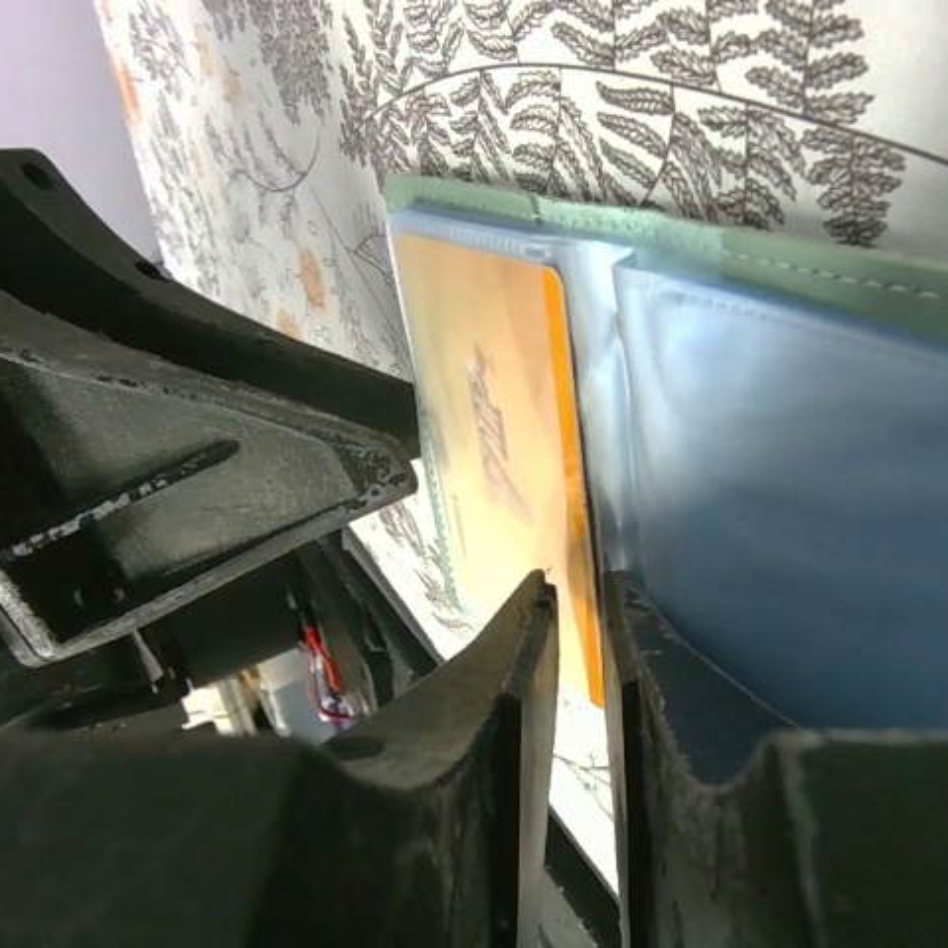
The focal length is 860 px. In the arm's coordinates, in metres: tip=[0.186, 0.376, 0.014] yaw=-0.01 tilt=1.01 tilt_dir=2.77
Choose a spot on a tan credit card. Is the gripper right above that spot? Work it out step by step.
Tan credit card: at (480, 297)
Where the gripper would land: (599, 580)
Error right in the image ~ -0.033 m
Error up in the image ~ 0.043 m
Image right, in the arm's axes = (cos(yaw), sin(yaw)) = (cos(-0.01), sin(-0.01)) = (1.000, -0.010)
Image up, in the arm's axes = (-sin(yaw), cos(yaw)) = (0.010, 1.000)
Move = error right * image right + error up * image up = -0.033 * (1.000, -0.010) + 0.043 * (0.010, 1.000) = (-0.033, 0.043) m
New position = tip + move = (0.186, 0.376) + (-0.033, 0.043) = (0.153, 0.419) m
Length of the move = sqrt((-0.033)**2 + 0.043**2) = 0.054 m
Lined up (within 0.02 m)? 0.054 >= 0.02, so no
